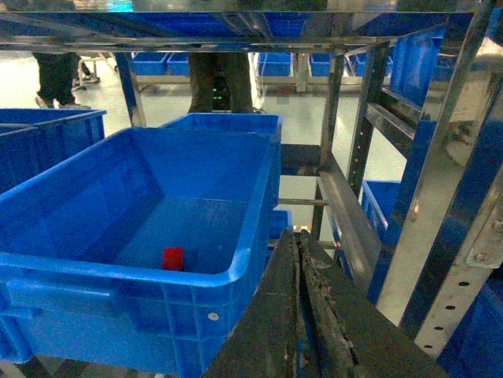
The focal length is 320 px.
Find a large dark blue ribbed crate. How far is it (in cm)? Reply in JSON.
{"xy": [119, 276], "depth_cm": 26.4}
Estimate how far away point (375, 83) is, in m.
0.898
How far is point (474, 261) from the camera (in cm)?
38.0
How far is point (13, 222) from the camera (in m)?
0.404
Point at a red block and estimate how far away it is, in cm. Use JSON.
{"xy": [172, 258], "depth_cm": 49.4}
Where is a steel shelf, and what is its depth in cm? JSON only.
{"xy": [456, 236], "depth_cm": 37.0}
